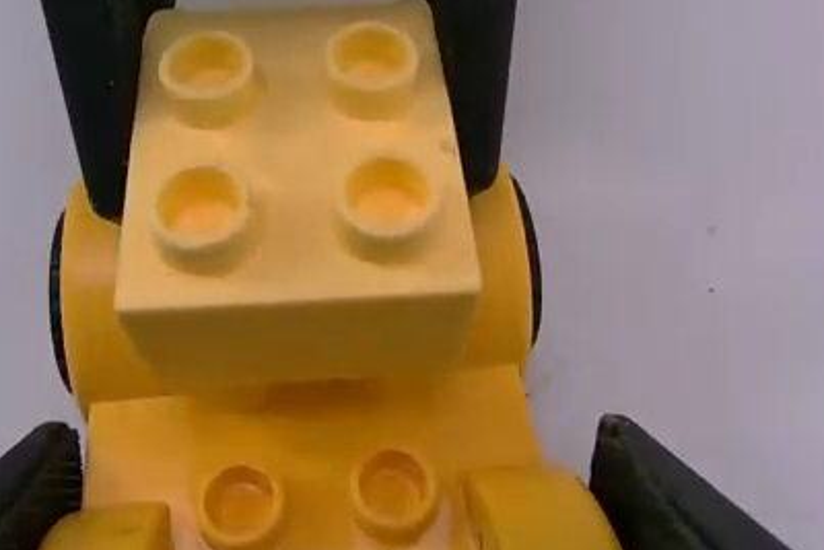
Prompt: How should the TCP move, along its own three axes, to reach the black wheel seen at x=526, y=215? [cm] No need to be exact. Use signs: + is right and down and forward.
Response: 3, -2, 2

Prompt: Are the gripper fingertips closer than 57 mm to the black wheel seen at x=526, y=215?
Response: yes

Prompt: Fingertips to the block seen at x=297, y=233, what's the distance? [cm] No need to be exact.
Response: 3

